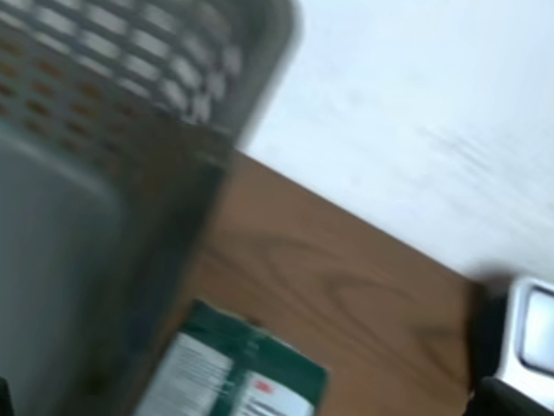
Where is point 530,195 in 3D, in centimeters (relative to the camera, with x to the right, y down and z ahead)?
(24.9, -1.2, 57.0)

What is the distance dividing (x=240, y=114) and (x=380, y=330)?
1.276 ft

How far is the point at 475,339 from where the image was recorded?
2.026 ft

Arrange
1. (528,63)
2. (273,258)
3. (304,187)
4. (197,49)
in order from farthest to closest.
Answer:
(304,187), (273,258), (528,63), (197,49)

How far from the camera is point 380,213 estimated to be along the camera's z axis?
0.646 m

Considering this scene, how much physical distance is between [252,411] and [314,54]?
0.320 metres

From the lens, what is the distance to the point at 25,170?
0.485m

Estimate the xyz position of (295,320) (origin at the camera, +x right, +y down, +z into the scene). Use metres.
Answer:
(0.017, 0.109, 0.550)

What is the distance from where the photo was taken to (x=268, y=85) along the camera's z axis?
274mm

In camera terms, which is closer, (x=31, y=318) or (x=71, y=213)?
(x=31, y=318)

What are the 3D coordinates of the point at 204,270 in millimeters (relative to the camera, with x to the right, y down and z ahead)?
(-70, 60, 535)

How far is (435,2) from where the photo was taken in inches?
18.03

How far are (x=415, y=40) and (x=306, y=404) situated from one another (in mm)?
323

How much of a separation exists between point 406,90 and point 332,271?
20.0cm

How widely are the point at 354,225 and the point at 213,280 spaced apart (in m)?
0.195

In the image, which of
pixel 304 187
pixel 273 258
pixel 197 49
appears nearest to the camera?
pixel 197 49

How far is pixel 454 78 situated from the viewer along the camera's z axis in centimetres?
50.2

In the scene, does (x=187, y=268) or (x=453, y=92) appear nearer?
(x=187, y=268)

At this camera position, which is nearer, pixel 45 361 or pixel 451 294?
pixel 45 361

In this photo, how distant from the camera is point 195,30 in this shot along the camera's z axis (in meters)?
0.361

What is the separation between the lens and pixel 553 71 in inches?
18.55

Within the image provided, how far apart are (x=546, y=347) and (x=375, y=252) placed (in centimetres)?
19.1

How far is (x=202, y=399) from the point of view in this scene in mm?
452
